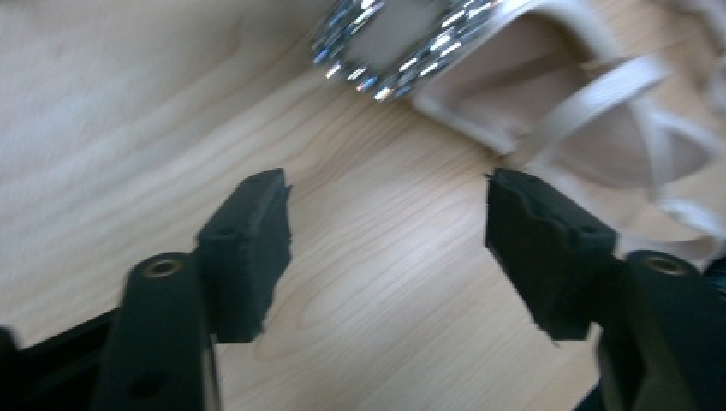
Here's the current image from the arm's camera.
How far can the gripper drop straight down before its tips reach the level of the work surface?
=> Roughly 72 mm
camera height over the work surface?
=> Roughly 174 mm
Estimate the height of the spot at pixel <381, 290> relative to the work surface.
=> Roughly 0 mm
